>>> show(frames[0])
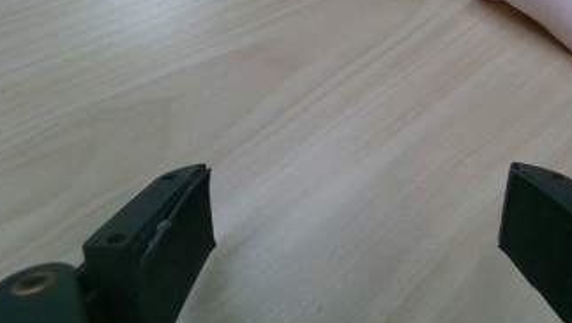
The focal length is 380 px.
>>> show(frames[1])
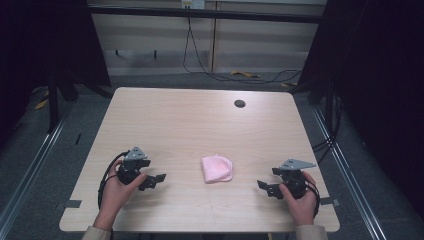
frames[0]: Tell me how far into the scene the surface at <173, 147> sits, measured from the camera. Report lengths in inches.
5.5 inches from the camera.
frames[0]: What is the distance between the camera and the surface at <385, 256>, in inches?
Roughly 4.9 inches from the viewpoint.
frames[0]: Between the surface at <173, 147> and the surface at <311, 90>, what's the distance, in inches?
Roughly 2.3 inches.
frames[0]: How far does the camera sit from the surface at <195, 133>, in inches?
Approximately 5.7 inches.
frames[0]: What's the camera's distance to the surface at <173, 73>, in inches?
Estimated at 6.2 inches.
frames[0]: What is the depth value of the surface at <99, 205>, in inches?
Around 5.1 inches.
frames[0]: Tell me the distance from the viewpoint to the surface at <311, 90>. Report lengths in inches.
It's 6.1 inches away.
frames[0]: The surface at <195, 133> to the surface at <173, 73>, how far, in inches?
roughly 1.2 inches
